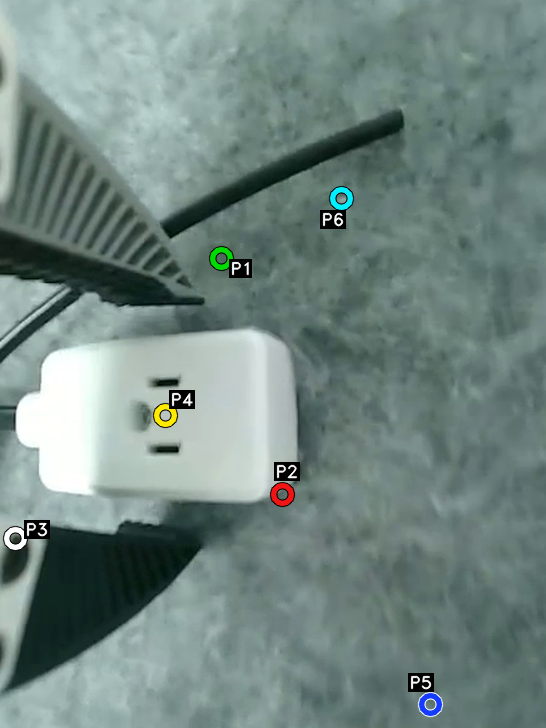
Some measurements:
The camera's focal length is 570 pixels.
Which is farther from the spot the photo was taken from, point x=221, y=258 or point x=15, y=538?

Point x=221, y=258 is more distant.

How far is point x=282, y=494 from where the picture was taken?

Roughly 12.9 centimetres from the viewpoint.

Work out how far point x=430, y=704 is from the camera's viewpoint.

The camera is 11.4 centimetres from point x=430, y=704.

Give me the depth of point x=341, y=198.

The camera is 12.9 centimetres from point x=341, y=198.

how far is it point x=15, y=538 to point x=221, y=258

It comes to 8.3 centimetres.

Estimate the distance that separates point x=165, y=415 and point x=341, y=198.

They're about 6.2 centimetres apart.

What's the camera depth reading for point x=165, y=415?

12.0 centimetres.

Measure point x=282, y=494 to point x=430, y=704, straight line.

5.0 centimetres

